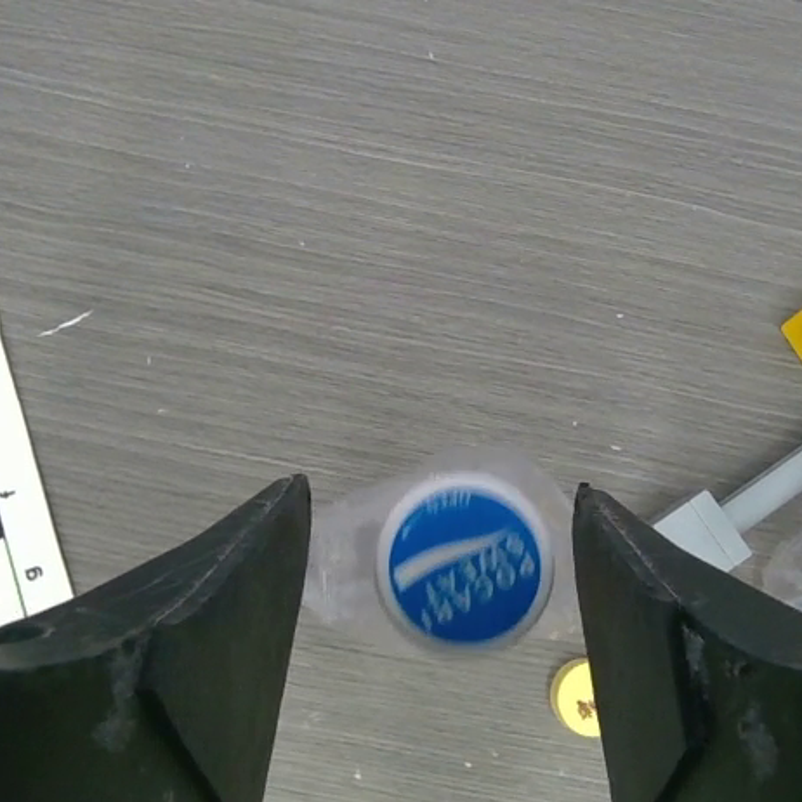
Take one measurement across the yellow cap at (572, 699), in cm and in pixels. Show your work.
Physical size ~ 2.7 cm
Opposite edges: (566, 664), (578, 732)
Size in the image = sqrt((578 - 566)**2 + (732 - 664)**2) = 69 px
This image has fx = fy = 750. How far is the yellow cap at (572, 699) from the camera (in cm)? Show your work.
Distance from the camera = focal length * physical size / size in the image = 750 * 2.7 / 69 = 29.3 cm
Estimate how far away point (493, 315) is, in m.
0.35
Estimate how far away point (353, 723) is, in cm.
30.7
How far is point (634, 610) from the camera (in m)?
0.10
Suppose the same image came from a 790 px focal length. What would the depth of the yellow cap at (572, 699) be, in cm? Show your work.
Distance from the camera = focal length * physical size / size in the image = 790 * 2.7 / 69 = 30.9 cm
